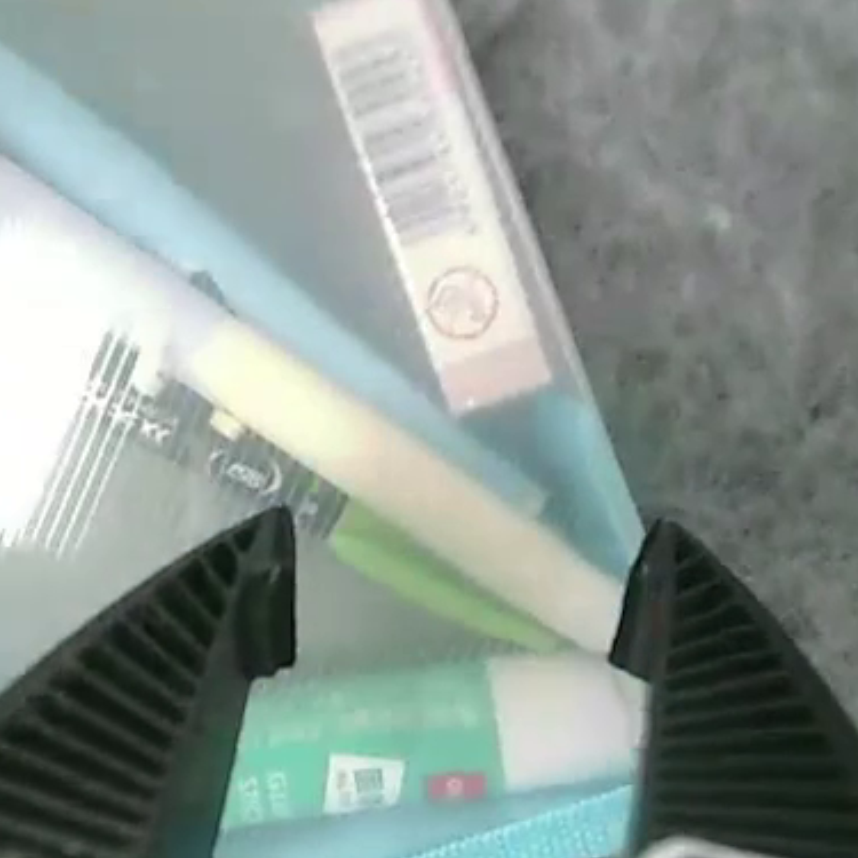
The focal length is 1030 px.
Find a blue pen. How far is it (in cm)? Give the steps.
Position in the image: (17, 106)
Opposite edges: (133, 239), (177, 183)
Apparent size = √((177 − 133)² + (239 − 183)²) = 71 px
Real size ≈ 1.1 cm
Distance = focal length × real size ÷ apparent size = 1030 × 1.1 ÷ 71 = 16.0 cm
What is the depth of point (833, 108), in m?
0.163
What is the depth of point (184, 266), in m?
0.163
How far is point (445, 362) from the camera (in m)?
0.166
